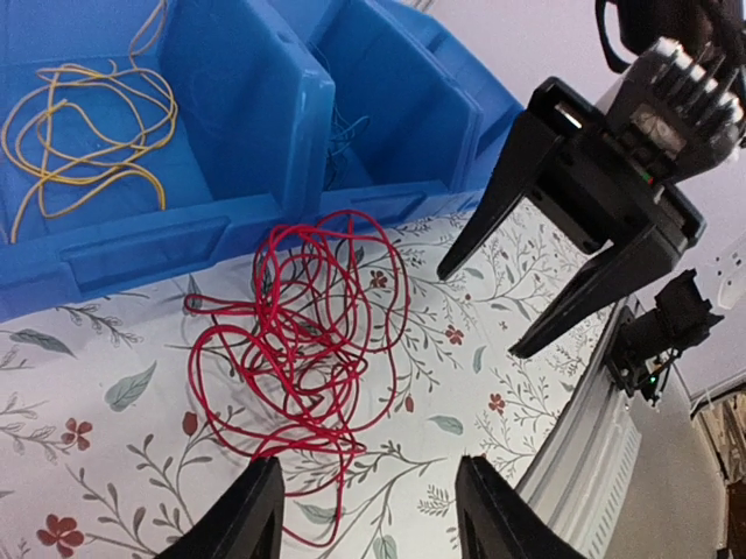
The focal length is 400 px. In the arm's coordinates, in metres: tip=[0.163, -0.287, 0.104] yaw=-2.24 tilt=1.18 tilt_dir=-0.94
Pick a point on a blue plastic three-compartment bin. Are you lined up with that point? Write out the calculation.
Blue plastic three-compartment bin: at (262, 75)
Going straight down, the gripper lands at: (252, 495)
Error right in the picture ~ -0.059 m, ignoring height (the point only appears right of the landing spot because of the viewpoint)
Error up in the picture ~ 0.165 m
Picture right, in the arm's axes = (cos(yaw), sin(yaw)) = (cos(-2.24), sin(-2.24)) = (-0.620, -0.784)
Picture up, in the arm's axes = (-sin(yaw), cos(yaw)) = (0.784, -0.620)
Move = error right * picture right + error up * picture up = -0.059 * (-0.620, -0.784) + 0.165 * (0.784, -0.620) = (0.166, -0.056) m
Target = tip + move = (0.163, -0.287) + (0.166, -0.056) = (0.329, -0.343) m
Distance to move = sqrt(0.166**2 + (-0.056)**2) = 0.175 m
Lined up (within 0.02 m)? 0.175 >= 0.02, so no
